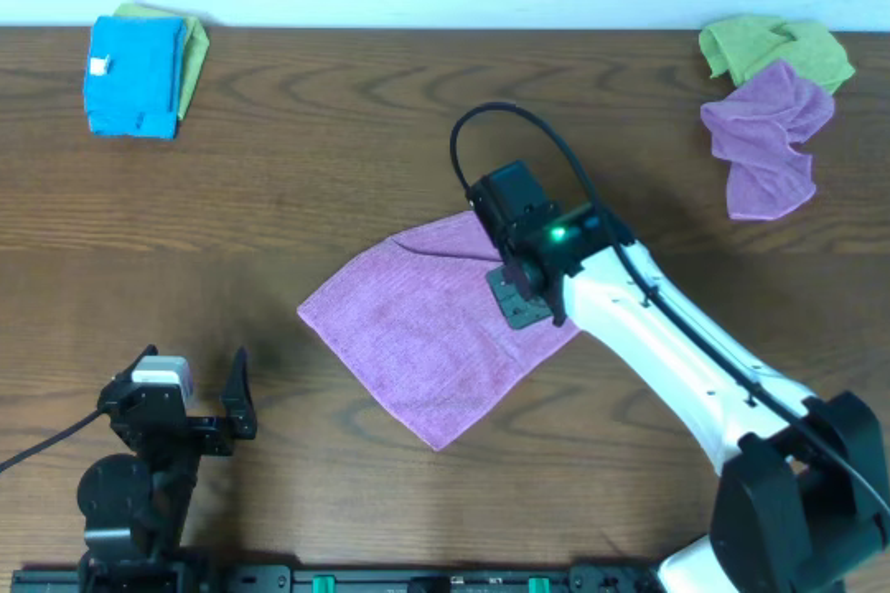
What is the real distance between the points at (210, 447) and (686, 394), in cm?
44.4
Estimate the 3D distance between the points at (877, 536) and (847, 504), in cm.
2.4
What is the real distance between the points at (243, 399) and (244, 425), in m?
0.04
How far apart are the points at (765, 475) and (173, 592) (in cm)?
45.8
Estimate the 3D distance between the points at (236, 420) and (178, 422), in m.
0.05
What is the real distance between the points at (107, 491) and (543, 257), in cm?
37.7
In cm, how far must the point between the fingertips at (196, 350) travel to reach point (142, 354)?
5.2
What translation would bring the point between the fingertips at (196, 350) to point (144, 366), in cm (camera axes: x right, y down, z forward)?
-5.2, 1.6, -0.5
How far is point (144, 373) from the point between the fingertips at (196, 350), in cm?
5.6
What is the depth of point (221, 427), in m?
0.69
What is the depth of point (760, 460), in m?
0.42
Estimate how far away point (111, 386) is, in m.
0.70
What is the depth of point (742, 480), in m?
0.41
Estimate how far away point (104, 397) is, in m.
0.69
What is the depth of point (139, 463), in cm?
59.0
